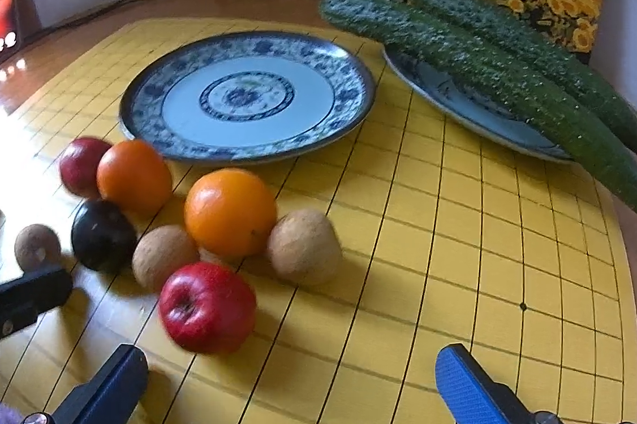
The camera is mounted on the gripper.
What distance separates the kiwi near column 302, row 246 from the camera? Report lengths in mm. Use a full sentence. From the lens, the kiwi near column 302, row 246 is about 111 millimetres away.
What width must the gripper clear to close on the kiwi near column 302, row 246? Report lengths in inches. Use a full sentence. The breadth of the kiwi near column 302, row 246 is about 0.9 inches.
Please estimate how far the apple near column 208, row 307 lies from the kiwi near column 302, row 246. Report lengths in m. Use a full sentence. The apple near column 208, row 307 and the kiwi near column 302, row 246 sit about 0.036 metres from each other.
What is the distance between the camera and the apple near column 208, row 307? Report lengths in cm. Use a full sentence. The apple near column 208, row 307 lies at roughly 9.6 centimetres from the camera.
